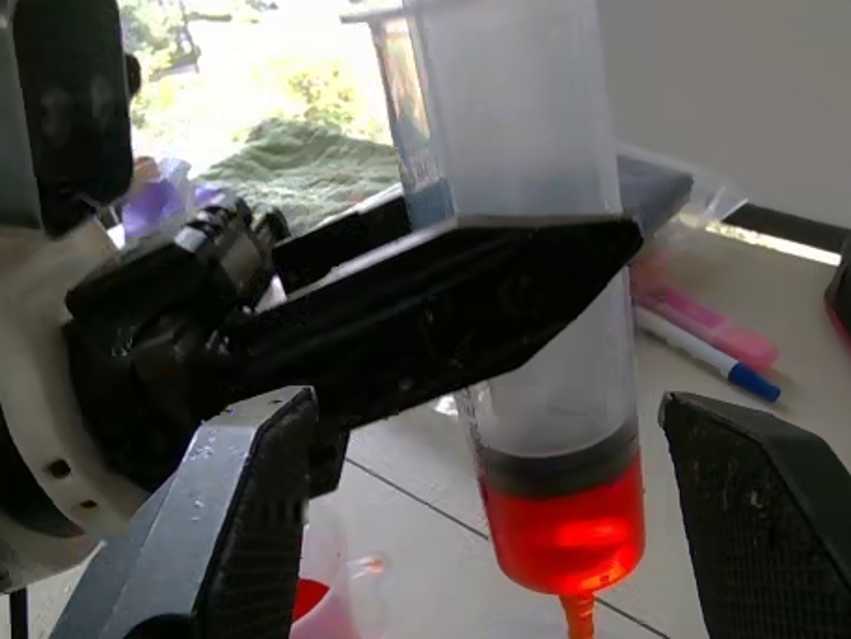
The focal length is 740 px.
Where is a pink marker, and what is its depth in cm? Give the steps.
Location: (675, 306)
Opposite edges: (641, 289), (773, 361)
Apparent size = √((773 - 641)² + (361 - 289)²) = 150 px
True size ≈ 10.3 cm
Distance = focal length · true size / apparent size = 740 · 10.3 / 150 = 50.8 cm
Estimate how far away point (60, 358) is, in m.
0.13
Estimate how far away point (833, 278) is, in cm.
49.8
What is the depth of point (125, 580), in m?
0.06
